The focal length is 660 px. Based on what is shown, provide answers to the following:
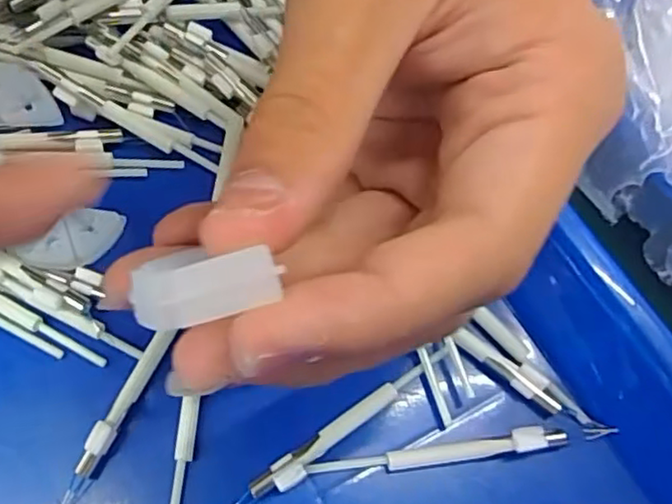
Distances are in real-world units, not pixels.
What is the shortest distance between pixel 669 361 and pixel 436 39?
3.89 inches

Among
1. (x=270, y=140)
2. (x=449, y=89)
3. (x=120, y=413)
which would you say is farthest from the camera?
(x=120, y=413)

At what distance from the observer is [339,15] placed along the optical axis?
0.12 meters

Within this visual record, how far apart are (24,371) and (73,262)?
0.04 metres

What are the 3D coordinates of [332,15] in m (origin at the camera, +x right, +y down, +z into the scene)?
(-0.001, -0.041, 0.118)

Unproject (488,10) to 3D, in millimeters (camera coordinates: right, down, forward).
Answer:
(28, -45, 131)

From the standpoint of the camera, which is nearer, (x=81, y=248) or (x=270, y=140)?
(x=270, y=140)

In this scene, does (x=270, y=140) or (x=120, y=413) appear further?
(x=120, y=413)

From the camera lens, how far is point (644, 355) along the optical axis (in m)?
0.17

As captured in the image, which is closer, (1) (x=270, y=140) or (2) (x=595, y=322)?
(1) (x=270, y=140)

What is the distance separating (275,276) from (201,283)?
12mm

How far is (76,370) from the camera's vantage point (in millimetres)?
179

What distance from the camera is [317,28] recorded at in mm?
118

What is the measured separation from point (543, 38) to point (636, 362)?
91 millimetres

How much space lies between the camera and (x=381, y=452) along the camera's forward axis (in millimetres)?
177

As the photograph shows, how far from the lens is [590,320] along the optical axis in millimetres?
182

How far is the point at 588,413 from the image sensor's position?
18.5 centimetres

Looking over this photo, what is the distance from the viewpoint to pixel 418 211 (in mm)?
150

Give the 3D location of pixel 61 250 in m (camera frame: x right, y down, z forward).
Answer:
(-0.081, 0.000, 0.187)

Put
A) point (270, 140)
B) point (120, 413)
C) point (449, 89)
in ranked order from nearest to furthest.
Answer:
point (270, 140)
point (449, 89)
point (120, 413)

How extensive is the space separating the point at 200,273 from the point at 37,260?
0.352 feet

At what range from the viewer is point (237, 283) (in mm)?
100
